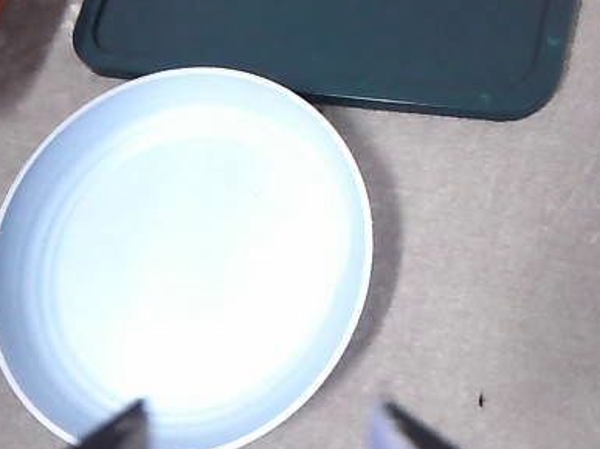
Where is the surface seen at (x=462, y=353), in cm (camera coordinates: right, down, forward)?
(7.3, 5.8, 31.3)

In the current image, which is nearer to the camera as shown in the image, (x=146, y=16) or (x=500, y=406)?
(x=500, y=406)

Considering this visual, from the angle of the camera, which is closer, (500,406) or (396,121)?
(500,406)

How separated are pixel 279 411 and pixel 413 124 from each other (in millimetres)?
156

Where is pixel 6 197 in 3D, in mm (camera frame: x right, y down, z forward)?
(-155, -14, 365)

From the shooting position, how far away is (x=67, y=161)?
0.391m

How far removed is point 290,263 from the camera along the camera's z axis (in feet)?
1.130

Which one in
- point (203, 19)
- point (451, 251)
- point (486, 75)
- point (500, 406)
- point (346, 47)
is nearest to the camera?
point (500, 406)

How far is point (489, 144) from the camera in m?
0.343

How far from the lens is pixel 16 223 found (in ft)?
1.214

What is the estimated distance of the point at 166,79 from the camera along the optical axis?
1.212 feet

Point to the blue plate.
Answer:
[182, 260]

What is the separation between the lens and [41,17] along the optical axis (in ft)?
1.413

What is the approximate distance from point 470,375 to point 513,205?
0.082 meters

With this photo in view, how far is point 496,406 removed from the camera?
0.302 meters

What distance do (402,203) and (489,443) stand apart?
11.8cm

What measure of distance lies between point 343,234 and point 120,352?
0.420ft

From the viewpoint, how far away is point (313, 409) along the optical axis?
0.319m
